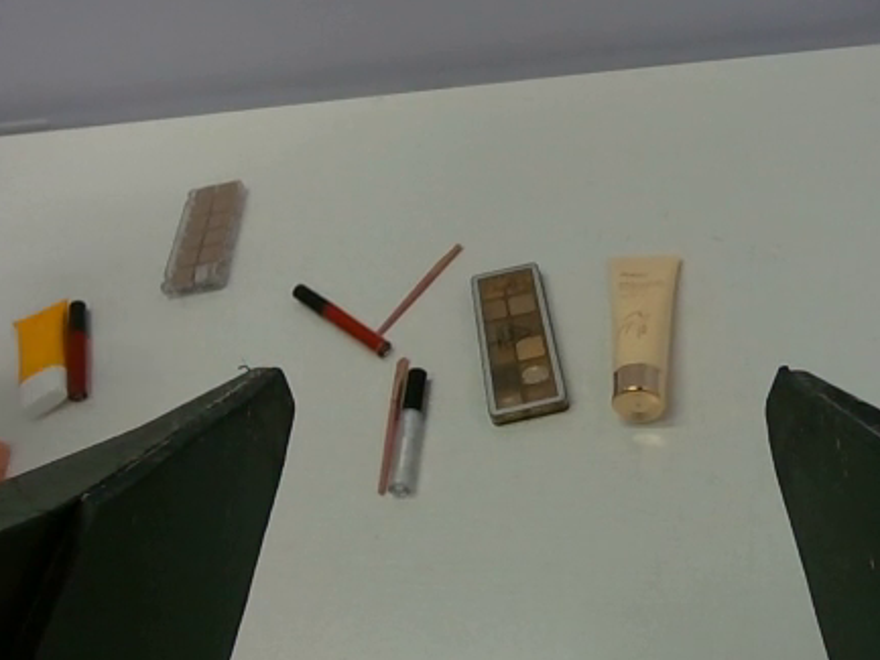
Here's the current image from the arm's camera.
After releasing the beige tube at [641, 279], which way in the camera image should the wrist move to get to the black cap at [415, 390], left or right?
Left
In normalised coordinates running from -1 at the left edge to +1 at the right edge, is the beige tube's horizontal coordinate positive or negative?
Positive
